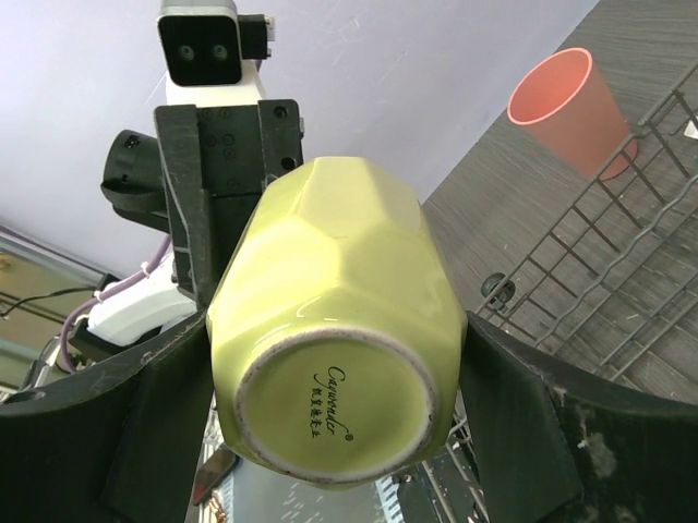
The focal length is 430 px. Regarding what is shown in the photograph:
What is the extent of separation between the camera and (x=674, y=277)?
14.45 inches

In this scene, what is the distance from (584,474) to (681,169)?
1.393 ft

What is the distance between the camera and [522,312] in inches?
18.68

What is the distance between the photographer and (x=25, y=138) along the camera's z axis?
61.7cm

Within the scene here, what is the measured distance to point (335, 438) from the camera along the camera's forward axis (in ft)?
0.34

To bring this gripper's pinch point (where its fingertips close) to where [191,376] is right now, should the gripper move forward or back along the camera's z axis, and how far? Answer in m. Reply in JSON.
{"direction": "back", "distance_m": 0.030}

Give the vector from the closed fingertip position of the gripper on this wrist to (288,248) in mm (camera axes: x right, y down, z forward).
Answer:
(-12, -22, -40)

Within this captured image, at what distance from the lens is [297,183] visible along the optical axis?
148mm

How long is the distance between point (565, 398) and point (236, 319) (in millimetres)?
68

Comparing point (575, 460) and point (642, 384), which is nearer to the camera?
point (575, 460)

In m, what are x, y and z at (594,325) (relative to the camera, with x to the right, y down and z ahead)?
(0.239, 0.056, 0.403)

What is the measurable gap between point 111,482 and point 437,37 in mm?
724

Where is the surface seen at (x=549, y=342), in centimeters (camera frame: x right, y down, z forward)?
(21.0, 7.8, 43.4)

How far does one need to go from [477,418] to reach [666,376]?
1.031 ft

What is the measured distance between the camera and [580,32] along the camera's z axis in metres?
0.62

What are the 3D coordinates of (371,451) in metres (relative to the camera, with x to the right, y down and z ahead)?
(0.007, 0.046, 0.106)

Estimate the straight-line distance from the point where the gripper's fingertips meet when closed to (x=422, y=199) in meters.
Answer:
0.68

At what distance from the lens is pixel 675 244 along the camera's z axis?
0.38 meters

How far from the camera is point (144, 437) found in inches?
3.64

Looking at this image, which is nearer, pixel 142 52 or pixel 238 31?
pixel 238 31

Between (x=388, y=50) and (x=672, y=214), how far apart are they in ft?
1.48

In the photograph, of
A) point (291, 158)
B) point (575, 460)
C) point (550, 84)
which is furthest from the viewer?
point (550, 84)

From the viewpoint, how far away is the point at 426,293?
103mm

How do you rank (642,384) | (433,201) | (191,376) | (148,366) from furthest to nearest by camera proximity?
1. (433,201)
2. (642,384)
3. (191,376)
4. (148,366)

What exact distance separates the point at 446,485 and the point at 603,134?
39.1 cm

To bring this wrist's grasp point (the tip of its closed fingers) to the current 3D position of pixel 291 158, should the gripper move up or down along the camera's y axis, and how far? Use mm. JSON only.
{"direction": "up", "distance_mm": 76}

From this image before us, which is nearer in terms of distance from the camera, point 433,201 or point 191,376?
point 191,376
